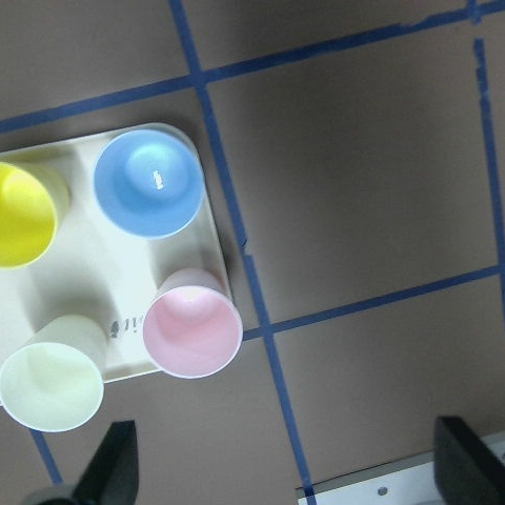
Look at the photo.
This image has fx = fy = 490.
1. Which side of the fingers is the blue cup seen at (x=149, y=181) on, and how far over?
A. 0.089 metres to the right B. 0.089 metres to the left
B
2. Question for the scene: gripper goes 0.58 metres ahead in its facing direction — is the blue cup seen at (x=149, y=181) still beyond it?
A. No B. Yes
A
